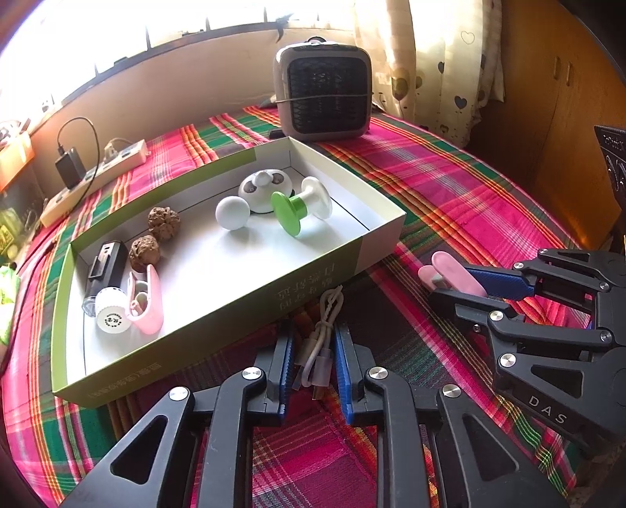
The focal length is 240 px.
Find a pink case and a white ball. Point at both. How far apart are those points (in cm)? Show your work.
Pink case: pixel (454, 267), depth ≈ 12.1 cm
White ball: pixel (232, 212), depth ≈ 16.6 cm
Gap in the image plane ≈ 14.5 cm
Depth gap = 16.6 - 12.1 = 4.5 cm
Total distance = sqrt(gap in the image plane^2 + depth gap^2) = sqrt(14.5^2 + 4.5^2) = 15.2 cm
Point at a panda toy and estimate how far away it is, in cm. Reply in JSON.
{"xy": [265, 186], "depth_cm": 18.2}
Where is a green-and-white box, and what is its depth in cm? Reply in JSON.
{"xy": [313, 281], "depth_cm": 12.4}
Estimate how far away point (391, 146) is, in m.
0.28
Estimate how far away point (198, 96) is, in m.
0.41
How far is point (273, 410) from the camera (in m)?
0.07
